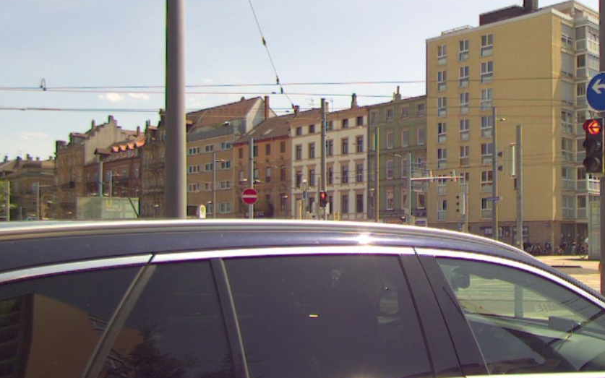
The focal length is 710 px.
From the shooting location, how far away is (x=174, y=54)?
31.2ft

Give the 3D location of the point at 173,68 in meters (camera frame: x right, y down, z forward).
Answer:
(-1.61, -1.47, 9.44)

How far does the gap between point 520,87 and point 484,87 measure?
15.5 ft

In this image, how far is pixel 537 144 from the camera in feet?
220

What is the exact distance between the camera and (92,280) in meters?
2.00

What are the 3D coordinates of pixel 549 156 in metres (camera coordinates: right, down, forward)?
(23.79, -3.05, 66.34)

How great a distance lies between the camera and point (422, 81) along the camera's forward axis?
7838 cm

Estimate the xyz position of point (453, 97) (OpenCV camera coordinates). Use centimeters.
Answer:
(1619, -928, 7500)

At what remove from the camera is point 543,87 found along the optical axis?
66730 mm

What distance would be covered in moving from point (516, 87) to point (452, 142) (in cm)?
918

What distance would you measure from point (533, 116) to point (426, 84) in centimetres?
1423

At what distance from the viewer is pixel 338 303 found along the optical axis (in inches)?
119

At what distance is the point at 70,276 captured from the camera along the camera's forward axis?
1.84 m

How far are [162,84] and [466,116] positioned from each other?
67.1m

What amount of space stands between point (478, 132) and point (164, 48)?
6628 cm

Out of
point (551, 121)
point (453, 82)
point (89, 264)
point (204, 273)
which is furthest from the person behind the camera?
point (453, 82)

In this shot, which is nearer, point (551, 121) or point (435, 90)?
point (551, 121)

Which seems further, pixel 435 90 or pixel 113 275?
pixel 435 90

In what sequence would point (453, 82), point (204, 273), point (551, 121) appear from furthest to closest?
point (453, 82)
point (551, 121)
point (204, 273)

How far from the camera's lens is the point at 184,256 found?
1.96 metres

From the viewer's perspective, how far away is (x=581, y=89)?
35.5 ft

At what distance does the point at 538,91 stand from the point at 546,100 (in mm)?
1350
